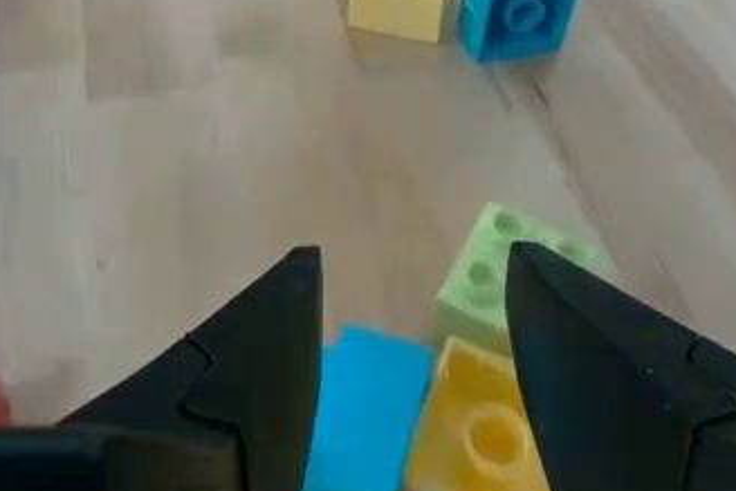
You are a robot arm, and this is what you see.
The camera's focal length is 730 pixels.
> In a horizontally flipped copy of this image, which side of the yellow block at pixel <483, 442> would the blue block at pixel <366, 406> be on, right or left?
right
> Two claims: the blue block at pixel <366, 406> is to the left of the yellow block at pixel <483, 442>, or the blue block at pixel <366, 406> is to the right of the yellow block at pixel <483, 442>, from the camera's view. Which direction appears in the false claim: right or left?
right
